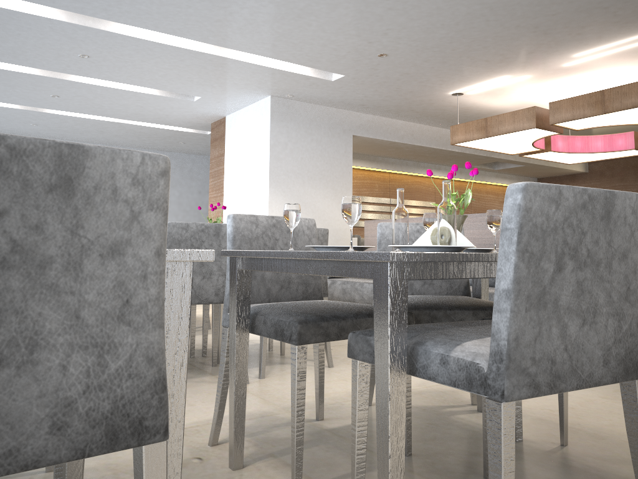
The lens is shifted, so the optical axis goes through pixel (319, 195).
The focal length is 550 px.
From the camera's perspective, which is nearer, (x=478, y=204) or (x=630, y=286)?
(x=630, y=286)

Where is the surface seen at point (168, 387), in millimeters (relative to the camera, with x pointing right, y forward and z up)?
(-241, 883, -306)

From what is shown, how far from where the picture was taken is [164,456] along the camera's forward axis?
732mm

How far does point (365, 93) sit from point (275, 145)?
4.08 ft

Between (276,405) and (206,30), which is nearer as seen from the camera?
(276,405)

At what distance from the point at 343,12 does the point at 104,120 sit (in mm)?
5016

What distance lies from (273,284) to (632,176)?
9.76m

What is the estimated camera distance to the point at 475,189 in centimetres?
1056

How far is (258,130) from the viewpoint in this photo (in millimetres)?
6864

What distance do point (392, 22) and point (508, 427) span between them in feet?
13.1

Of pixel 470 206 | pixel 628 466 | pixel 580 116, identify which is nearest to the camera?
pixel 628 466

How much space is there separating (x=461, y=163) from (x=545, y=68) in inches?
161

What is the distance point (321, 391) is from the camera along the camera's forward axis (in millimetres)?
2063

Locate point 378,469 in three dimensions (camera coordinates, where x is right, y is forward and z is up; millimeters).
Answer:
(116, 1073, -532)

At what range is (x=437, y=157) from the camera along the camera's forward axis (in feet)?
29.6

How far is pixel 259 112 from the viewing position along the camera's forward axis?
6882mm

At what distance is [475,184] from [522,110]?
16.4 ft

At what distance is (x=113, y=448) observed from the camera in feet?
2.25

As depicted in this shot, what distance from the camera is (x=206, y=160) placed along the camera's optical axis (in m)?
11.0

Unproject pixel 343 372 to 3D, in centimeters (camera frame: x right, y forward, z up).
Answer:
(13, 290, -93)

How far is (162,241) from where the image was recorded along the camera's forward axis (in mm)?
730

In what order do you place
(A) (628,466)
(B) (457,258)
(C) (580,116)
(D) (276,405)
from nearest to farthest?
(B) (457,258), (A) (628,466), (D) (276,405), (C) (580,116)

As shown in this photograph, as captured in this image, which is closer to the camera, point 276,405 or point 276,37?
point 276,405
